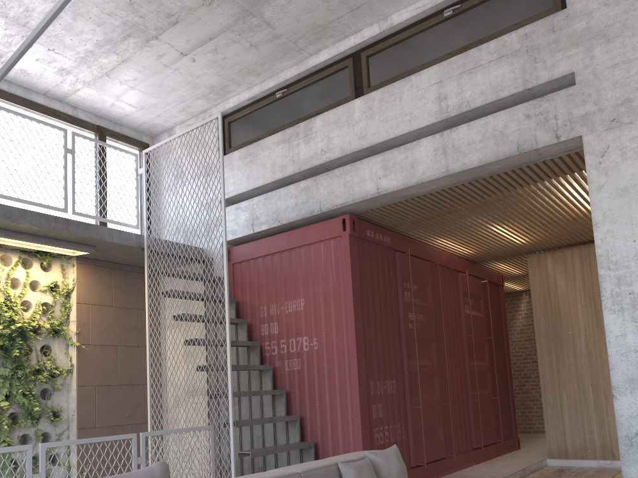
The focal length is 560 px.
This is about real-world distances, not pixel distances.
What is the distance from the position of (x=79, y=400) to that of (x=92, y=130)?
358 centimetres

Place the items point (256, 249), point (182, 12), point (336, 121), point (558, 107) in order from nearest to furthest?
point (558, 107)
point (182, 12)
point (336, 121)
point (256, 249)

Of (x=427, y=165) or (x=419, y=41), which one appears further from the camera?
(x=419, y=41)

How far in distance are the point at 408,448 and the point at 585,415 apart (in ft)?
10.2

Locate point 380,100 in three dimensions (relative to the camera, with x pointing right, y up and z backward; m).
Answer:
(0.64, 1.43, -6.15)

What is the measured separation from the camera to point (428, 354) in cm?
719

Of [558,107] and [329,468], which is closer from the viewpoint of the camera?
[329,468]

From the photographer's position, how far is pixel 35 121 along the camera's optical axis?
6.04 meters

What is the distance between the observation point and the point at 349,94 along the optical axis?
6.55m

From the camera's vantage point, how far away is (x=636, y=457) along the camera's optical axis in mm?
4038

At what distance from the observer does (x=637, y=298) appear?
4.28m

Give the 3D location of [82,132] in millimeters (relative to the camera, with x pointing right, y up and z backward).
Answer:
(-3096, 1368, -7652)

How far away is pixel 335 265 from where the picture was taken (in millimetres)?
6256

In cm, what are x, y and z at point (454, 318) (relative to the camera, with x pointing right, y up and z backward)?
(198, -116, -810)

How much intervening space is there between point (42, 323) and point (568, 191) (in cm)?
607

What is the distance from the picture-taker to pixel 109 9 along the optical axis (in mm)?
5933

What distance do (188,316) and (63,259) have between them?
1910mm

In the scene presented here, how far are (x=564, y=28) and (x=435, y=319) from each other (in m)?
3.84

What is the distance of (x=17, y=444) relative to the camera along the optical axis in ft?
19.5

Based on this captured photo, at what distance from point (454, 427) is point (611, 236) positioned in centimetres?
395

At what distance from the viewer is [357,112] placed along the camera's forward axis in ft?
20.7

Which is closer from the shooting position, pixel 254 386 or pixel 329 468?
pixel 329 468

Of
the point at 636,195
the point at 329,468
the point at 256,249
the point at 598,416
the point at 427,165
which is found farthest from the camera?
the point at 598,416
